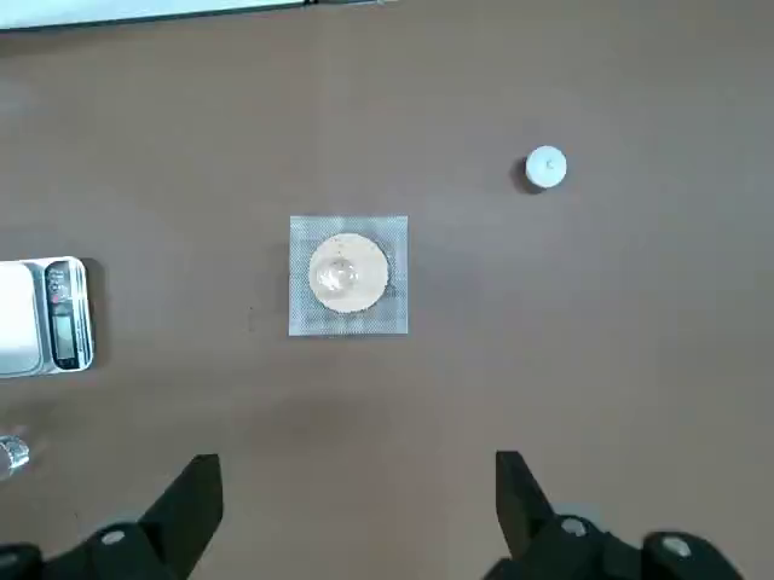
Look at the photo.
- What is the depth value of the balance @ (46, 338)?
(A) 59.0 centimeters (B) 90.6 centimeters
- A
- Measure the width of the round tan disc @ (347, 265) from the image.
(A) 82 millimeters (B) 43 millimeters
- A
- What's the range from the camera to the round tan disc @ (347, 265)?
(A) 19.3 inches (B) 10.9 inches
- A
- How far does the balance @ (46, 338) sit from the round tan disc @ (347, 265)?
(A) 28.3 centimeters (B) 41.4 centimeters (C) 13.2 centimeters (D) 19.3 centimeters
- B
